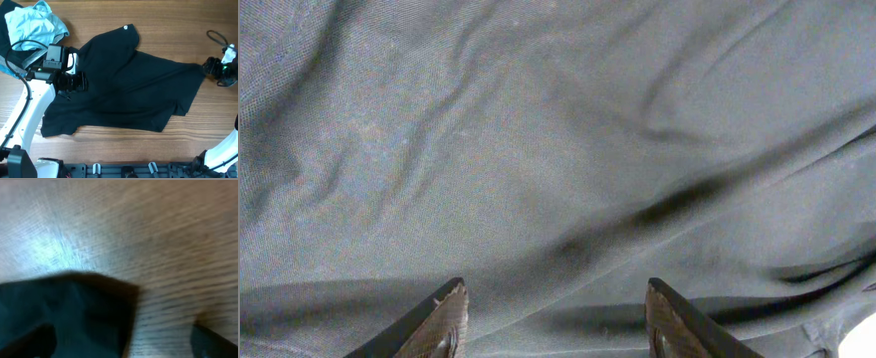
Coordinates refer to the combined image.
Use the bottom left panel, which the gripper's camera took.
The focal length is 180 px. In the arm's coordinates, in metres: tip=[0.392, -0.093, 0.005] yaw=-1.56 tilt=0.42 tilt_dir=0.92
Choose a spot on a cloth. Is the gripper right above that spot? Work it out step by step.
Cloth: pixel (81, 306)
Spot straight below the gripper: (133, 317)
Offset right in the image: about -0.035 m
Offset up in the image: about 0.003 m
Image right, in the arm's axes = (cos(yaw), sin(yaw)) = (cos(-1.56), sin(-1.56)) = (0.011, -1.000)
Image up, in the arm's axes = (-sin(yaw), cos(yaw)) = (1.000, 0.011)
Move = offset right * image right + offset up * image up = -0.035 * (0.011, -1.000) + 0.003 * (1.000, 0.011) = (0.003, 0.035) m
Target = tip + move = (0.392, -0.093) + (0.003, 0.035) = (0.395, -0.058) m
Length of the move = sqrt(0.003^2 + 0.035^2) = 0.035 m
Lined up (within 0.02 m)? 0.035 >= 0.02, so no
